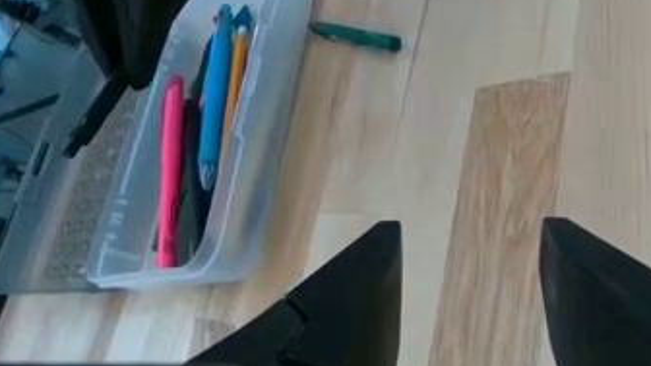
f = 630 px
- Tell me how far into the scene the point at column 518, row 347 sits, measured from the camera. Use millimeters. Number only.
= 213
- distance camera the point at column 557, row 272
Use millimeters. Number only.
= 90
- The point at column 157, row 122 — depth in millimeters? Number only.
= 450
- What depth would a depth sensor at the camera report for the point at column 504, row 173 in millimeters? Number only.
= 243
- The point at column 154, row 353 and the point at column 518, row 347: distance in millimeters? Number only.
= 245
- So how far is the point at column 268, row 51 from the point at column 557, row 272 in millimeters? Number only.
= 286
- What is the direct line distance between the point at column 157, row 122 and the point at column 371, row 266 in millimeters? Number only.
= 387
